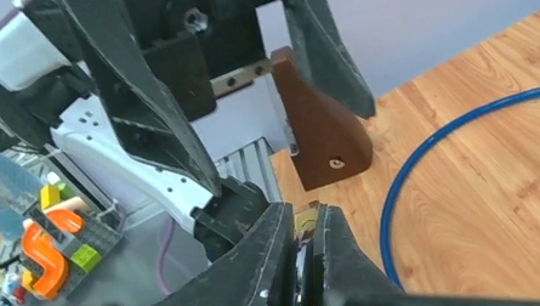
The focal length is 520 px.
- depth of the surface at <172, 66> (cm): 29.3
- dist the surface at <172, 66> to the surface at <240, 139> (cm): 63.9
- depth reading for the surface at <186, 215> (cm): 58.2
